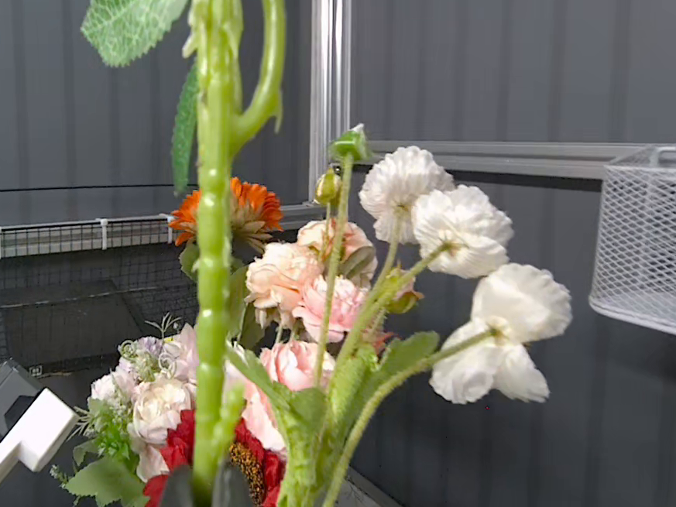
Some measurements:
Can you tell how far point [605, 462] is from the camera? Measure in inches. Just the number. 24
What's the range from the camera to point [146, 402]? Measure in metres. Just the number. 0.36
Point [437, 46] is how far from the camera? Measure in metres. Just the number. 0.69
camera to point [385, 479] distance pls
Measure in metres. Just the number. 0.86
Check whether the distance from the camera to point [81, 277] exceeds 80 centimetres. No.
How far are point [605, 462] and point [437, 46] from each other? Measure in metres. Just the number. 0.46
